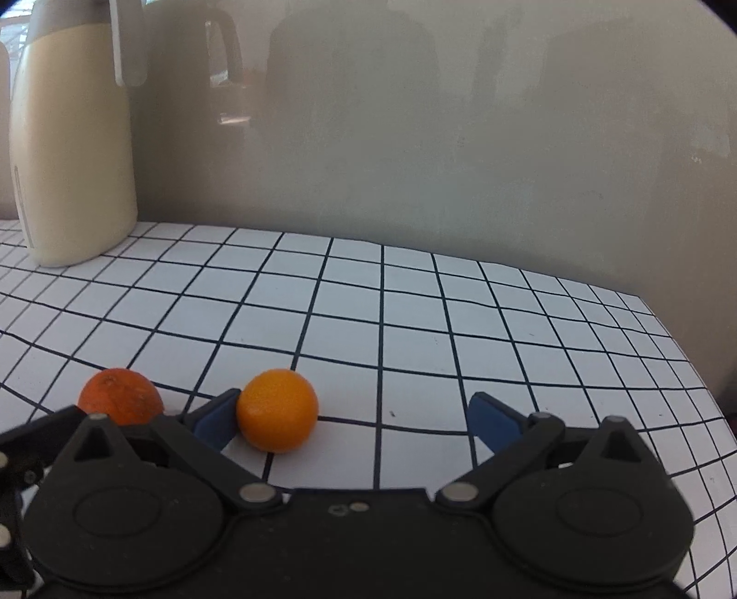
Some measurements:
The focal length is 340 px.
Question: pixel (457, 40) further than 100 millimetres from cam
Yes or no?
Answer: yes

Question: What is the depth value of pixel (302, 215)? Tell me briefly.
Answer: The distance from the camera to pixel (302, 215) is 339 millimetres.

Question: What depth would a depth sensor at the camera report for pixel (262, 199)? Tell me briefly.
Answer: The depth of pixel (262, 199) is 332 millimetres.

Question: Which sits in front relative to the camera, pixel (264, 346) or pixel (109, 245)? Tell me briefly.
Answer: Between pixel (264, 346) and pixel (109, 245), the one that comes first in depth is pixel (264, 346).

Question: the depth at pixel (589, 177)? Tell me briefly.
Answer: Measured from the camera, pixel (589, 177) is 283 millimetres away.

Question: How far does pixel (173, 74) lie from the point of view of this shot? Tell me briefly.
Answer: From the lens, pixel (173, 74) is about 250 millimetres away.

